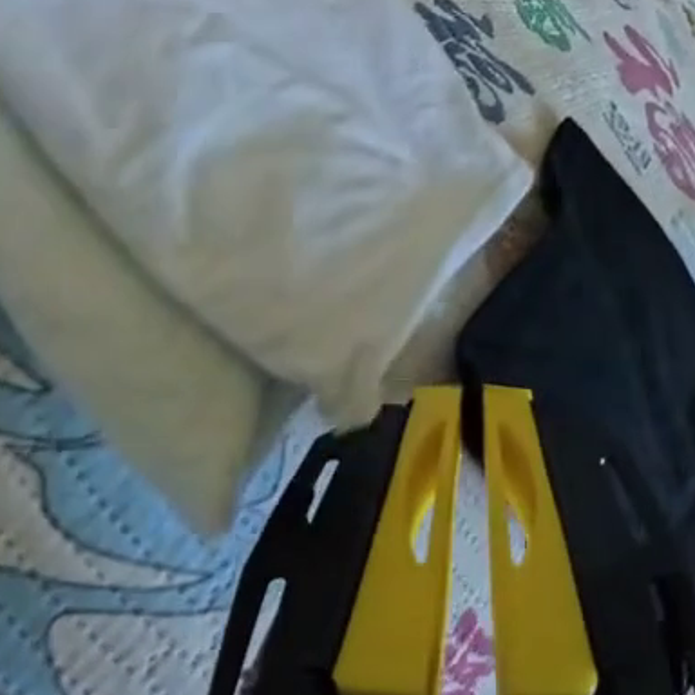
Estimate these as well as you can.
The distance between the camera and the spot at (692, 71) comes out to 599 millimetres.
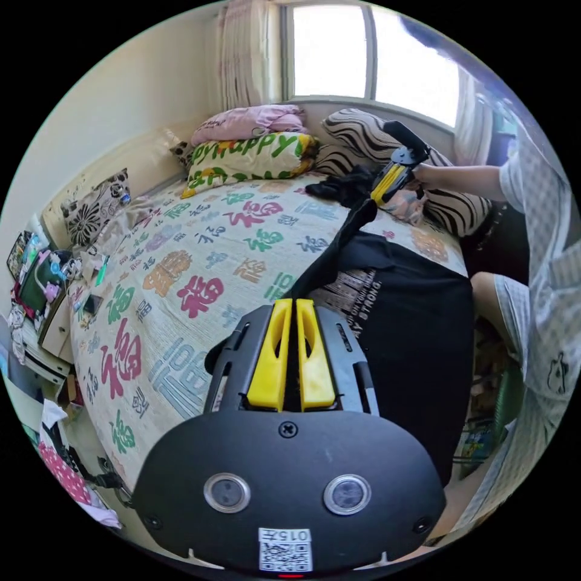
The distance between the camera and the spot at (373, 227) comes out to 656 millimetres.
